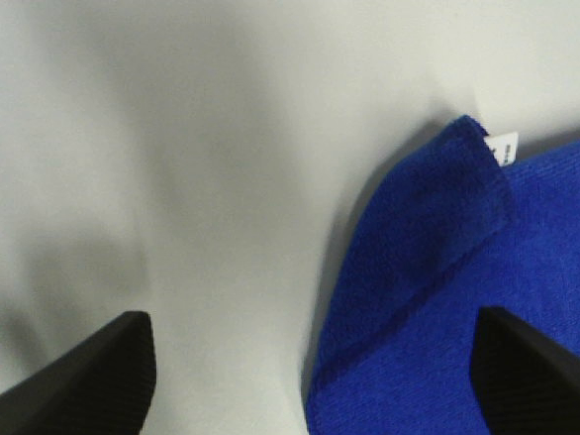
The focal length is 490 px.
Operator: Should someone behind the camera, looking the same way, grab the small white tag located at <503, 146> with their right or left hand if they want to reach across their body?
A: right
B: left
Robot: B
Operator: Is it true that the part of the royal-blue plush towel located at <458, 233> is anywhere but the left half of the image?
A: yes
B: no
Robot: A
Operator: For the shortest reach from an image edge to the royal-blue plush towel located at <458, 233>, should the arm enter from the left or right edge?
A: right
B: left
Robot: A
